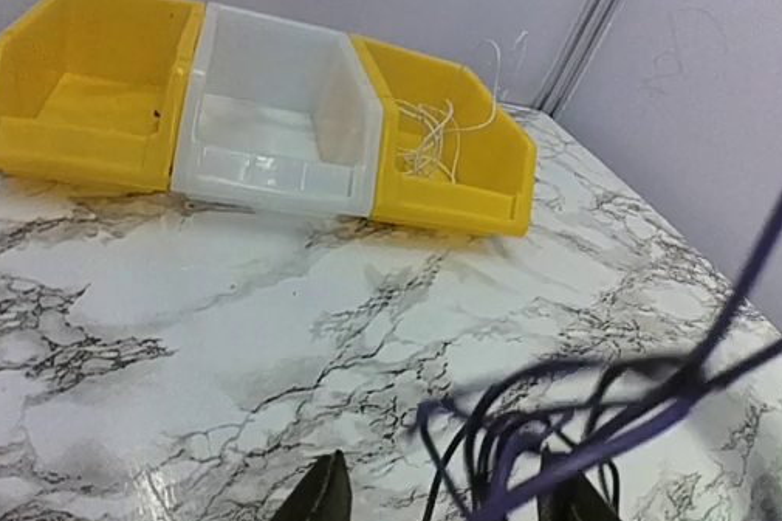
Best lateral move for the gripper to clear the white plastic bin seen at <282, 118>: right.
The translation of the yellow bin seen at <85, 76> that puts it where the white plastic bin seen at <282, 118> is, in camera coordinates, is 15.4 centimetres right, 3.1 centimetres down and 7.2 centimetres forward.
